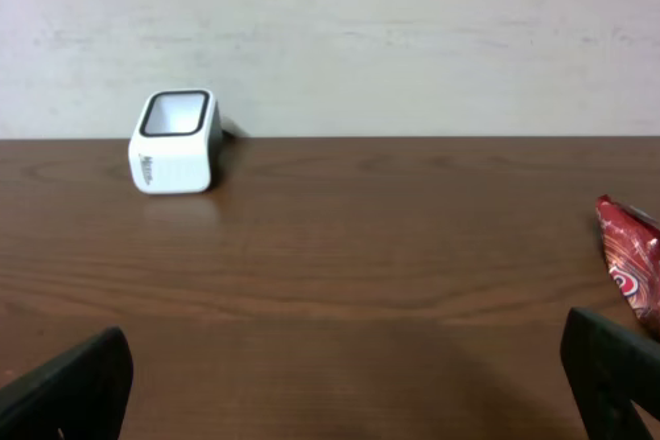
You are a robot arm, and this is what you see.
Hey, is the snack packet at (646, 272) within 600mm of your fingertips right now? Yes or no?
yes
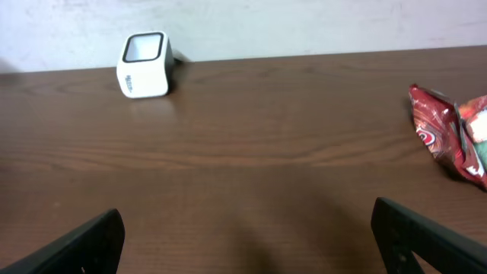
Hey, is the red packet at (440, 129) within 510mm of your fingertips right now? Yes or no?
yes
